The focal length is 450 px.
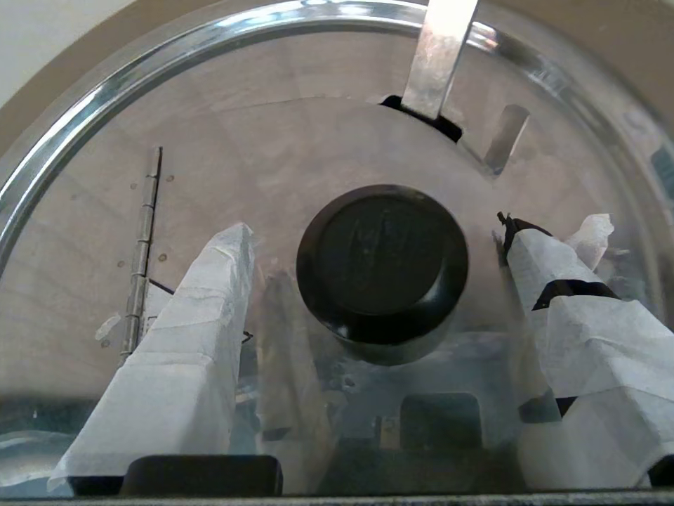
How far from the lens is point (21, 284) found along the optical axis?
153mm

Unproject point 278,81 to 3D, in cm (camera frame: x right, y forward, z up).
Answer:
(-2.3, 17.9, 6.7)

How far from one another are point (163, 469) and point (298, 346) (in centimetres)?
5.7

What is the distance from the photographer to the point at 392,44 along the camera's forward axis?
0.568ft

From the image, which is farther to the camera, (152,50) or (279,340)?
(152,50)

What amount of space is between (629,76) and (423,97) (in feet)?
0.218

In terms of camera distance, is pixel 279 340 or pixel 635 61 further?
pixel 635 61

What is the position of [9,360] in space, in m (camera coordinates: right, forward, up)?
(-0.099, 0.137, -0.032)

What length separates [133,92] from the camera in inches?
7.41

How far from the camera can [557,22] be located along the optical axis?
15.7 centimetres

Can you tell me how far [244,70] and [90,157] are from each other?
0.234ft

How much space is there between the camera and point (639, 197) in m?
0.130

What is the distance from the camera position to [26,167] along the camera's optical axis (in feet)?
0.589

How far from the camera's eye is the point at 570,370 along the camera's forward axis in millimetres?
68

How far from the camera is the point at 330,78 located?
0.574 ft

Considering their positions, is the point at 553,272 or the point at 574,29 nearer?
the point at 553,272

